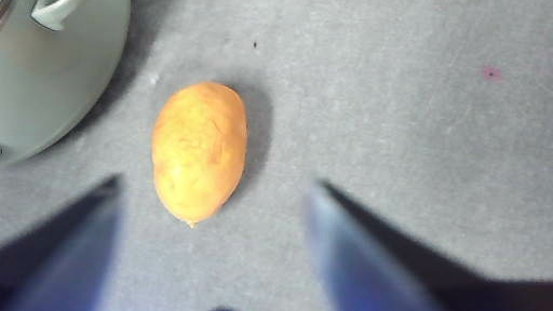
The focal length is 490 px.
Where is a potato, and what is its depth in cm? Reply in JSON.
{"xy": [199, 151], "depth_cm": 30.1}
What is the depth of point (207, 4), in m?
0.40
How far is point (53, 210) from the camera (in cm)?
10.4
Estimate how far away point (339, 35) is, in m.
0.35
